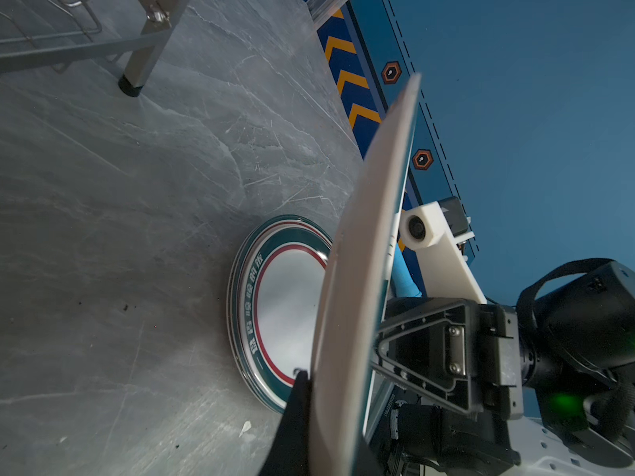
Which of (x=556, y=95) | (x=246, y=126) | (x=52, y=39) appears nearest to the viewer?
(x=52, y=39)

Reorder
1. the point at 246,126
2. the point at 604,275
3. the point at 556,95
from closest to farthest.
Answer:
the point at 604,275, the point at 246,126, the point at 556,95

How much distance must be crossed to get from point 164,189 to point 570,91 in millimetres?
654

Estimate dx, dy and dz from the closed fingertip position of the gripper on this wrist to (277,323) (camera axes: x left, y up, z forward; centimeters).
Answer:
(4.2, -3.4, 18.7)

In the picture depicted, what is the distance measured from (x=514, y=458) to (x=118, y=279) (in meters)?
0.433

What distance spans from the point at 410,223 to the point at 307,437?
0.599 feet

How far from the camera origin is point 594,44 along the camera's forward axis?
435 millimetres

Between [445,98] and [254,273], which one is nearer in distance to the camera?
[254,273]

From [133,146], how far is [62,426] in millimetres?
188

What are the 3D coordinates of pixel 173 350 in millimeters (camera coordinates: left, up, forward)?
(113, -82, 211)

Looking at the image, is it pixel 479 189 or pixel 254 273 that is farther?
pixel 479 189

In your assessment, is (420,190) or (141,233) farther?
(420,190)

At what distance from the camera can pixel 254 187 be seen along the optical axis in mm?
322

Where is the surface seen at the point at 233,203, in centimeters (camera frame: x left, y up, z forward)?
(9.2, 3.6, 29.2)

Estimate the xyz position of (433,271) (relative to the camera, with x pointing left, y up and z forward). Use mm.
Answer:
(-93, -25, 213)

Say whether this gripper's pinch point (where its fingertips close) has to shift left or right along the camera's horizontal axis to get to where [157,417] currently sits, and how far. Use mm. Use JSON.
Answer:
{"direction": "left", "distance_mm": 113}

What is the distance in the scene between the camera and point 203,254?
25.0 cm

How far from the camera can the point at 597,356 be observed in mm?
179

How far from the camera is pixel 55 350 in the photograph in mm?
162

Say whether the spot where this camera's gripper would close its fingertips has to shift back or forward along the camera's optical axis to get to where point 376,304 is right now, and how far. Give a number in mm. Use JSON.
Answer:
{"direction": "back", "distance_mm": 29}

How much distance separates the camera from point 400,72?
0.588m

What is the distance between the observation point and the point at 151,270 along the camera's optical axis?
21.3cm

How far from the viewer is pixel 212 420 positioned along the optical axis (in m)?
0.219

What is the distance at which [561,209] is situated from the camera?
1.655 ft

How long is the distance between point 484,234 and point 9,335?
68.7 centimetres

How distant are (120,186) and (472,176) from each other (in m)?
0.608

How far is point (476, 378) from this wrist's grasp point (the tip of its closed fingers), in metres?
0.129
